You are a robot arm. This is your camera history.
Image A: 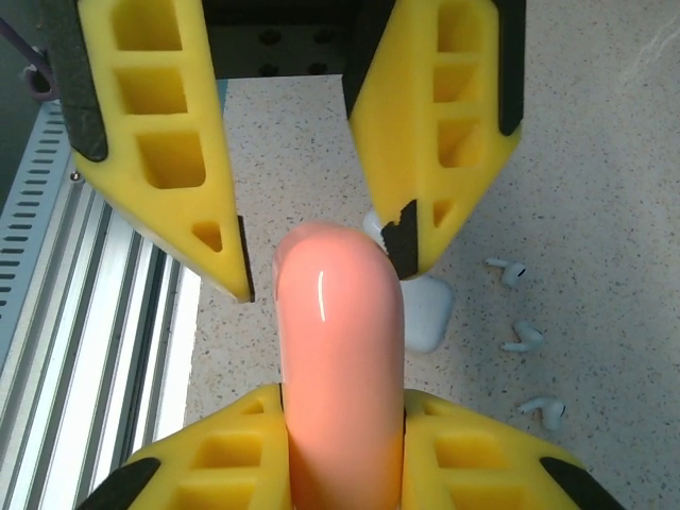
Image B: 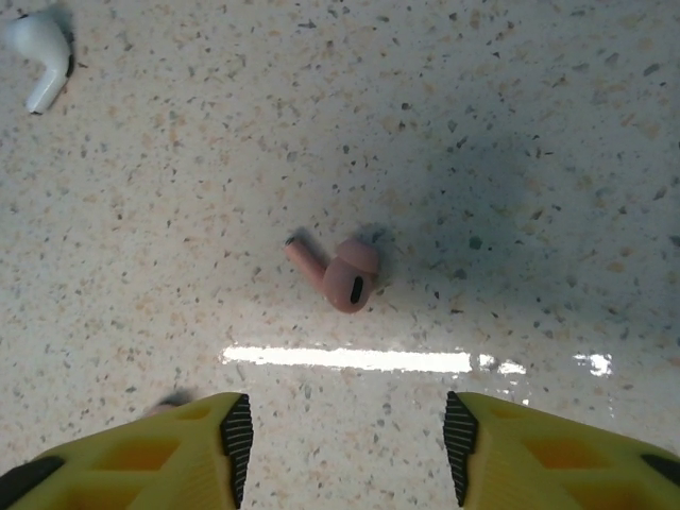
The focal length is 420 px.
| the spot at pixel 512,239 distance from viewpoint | 117 millimetres |
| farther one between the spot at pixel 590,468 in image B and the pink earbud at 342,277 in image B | the pink earbud at 342,277 in image B |
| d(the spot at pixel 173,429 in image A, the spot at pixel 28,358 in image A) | 121 millimetres |
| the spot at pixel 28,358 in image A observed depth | 300 millimetres |
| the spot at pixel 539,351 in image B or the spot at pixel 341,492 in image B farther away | the spot at pixel 341,492 in image B |
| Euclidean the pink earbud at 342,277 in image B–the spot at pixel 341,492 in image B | 85 millimetres |
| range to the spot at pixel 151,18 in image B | 136 millimetres |
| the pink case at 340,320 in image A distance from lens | 63 millimetres |
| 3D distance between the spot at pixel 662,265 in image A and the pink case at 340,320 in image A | 419 millimetres |
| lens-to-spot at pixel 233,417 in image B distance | 80 millimetres |
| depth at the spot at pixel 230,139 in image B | 136 millimetres |
